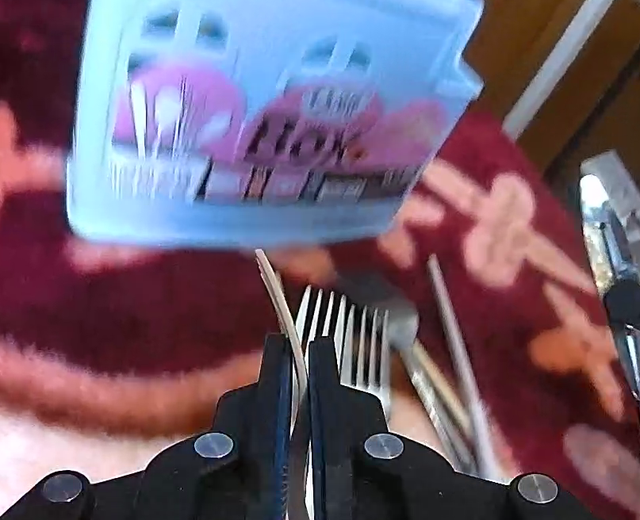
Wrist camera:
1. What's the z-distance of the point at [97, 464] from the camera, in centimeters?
14.2 cm.
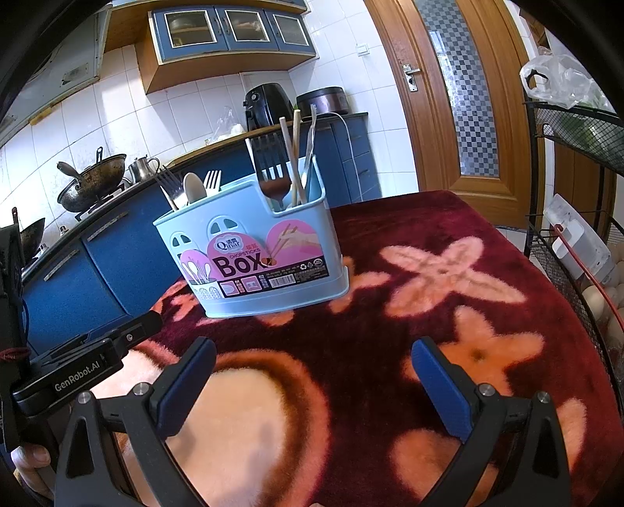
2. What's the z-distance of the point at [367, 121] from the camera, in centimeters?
133.8 cm.
